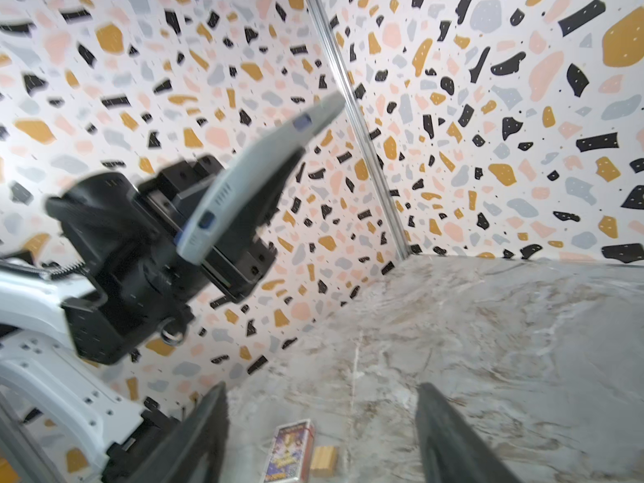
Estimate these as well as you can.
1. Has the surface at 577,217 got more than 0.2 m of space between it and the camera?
Yes
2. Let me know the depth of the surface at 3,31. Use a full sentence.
The range from the camera to the surface at 3,31 is 0.555 m.
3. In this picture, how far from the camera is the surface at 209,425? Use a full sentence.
The depth at the surface at 209,425 is 0.079 m.
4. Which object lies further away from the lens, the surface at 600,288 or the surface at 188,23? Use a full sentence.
Between the surface at 188,23 and the surface at 600,288, the one that lies farther from the camera is the surface at 188,23.
